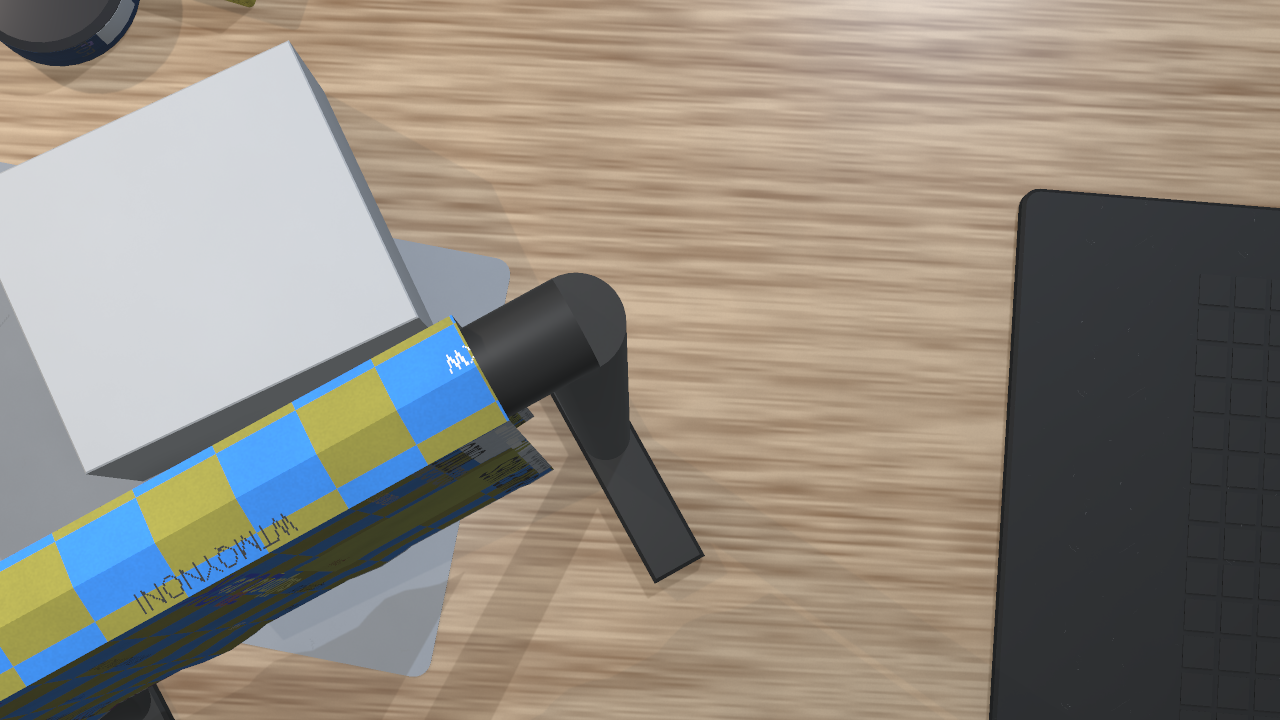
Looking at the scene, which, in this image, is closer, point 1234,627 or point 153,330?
point 153,330

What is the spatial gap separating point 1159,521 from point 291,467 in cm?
59.5

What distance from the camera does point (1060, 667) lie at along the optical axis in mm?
873

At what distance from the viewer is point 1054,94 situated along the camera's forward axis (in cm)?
91.8

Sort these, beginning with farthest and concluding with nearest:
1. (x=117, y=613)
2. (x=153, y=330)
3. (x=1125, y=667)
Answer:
(x=1125, y=667) > (x=153, y=330) > (x=117, y=613)

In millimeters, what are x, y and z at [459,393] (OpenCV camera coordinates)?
(-44, 8, 412)

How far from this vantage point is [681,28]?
3.023 feet

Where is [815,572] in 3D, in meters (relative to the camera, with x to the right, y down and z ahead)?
(0.092, 0.112, 0.890)

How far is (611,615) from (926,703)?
0.561 feet

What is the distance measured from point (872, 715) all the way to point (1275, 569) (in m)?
0.223

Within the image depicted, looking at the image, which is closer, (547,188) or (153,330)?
(153,330)

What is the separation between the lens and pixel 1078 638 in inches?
34.45

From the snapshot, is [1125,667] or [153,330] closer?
[153,330]

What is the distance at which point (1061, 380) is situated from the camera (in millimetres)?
889

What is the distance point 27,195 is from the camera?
0.812 m

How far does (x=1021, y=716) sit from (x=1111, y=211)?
27.0 centimetres

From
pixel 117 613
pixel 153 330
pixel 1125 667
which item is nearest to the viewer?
pixel 117 613

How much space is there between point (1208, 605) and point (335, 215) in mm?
487

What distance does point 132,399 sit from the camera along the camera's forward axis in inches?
31.57

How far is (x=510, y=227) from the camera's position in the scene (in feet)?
2.983

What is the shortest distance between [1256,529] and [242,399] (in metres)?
0.521

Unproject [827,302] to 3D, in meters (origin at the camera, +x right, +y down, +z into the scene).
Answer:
(0.101, -0.031, 0.905)

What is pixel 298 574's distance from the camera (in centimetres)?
48.7
